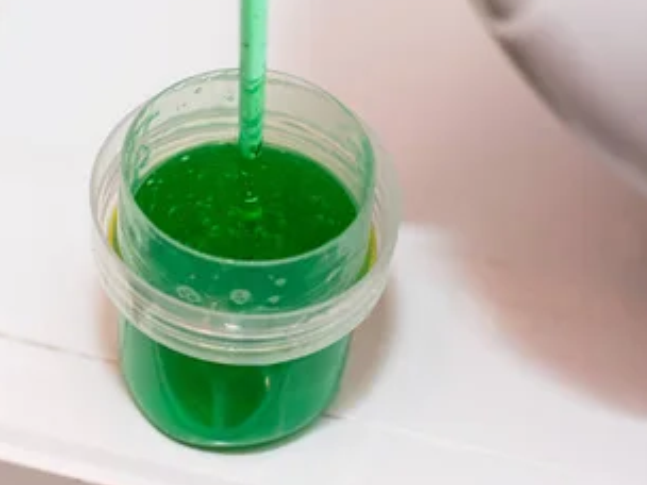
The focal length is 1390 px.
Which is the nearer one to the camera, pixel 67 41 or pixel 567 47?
pixel 567 47

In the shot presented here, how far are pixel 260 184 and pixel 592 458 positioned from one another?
0.14 m

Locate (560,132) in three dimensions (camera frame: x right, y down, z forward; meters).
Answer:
(0.09, -0.04, 0.53)

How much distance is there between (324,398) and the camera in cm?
45

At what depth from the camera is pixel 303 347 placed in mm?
413

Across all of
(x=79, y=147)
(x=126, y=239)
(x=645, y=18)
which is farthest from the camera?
(x=79, y=147)

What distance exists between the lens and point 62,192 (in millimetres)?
489

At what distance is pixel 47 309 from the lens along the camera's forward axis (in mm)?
467

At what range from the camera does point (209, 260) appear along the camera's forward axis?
15.4 inches

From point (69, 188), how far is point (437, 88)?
14 cm

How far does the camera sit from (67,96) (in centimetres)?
51

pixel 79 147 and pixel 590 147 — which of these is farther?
pixel 79 147

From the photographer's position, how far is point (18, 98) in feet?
1.65

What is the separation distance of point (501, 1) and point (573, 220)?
0.49 feet

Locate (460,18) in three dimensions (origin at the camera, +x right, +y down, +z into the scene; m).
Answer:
(0.05, -0.09, 0.55)

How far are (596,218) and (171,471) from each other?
180 millimetres

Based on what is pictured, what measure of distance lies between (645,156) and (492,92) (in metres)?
0.15

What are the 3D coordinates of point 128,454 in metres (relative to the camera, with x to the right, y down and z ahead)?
(-0.06, 0.07, 0.44)

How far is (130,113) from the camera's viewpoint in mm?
476

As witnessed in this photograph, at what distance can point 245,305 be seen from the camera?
40 cm

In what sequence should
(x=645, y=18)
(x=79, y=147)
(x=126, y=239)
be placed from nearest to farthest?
(x=645, y=18), (x=126, y=239), (x=79, y=147)

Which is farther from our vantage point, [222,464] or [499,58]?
[499,58]

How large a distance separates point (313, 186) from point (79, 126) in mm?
104
